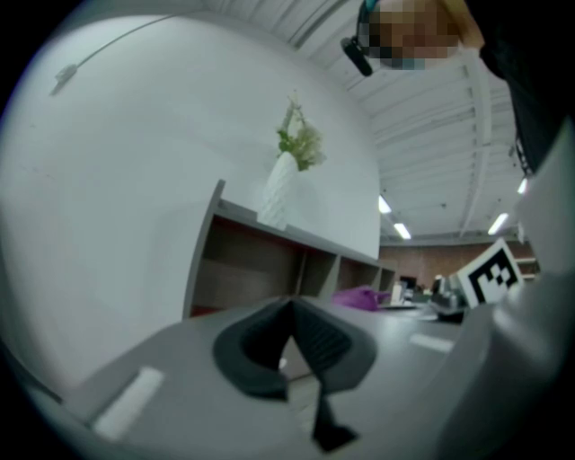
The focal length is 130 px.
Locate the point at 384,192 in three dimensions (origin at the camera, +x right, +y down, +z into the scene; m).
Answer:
(1.997, -0.780, 2.434)

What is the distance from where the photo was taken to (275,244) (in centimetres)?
39.2

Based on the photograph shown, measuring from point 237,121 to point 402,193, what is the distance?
3161 millimetres

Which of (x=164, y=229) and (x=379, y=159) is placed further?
(x=379, y=159)

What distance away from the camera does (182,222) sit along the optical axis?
266 mm

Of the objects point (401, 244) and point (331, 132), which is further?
point (401, 244)

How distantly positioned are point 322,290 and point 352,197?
1.697 feet

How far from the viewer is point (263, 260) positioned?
36.8 centimetres

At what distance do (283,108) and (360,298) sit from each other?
2.195ft

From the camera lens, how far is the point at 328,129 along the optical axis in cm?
59.9

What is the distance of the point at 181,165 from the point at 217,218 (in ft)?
0.656

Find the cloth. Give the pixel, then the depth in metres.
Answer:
(359,297), 0.149 metres

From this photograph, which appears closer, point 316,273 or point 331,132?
point 316,273

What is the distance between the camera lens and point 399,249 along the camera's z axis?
4871mm

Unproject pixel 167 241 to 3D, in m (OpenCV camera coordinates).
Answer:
(-0.271, 0.025, 0.244)

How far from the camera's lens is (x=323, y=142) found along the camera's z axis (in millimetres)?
559

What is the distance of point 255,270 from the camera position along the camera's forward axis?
35.2 cm

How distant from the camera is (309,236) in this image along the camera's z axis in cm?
44.6
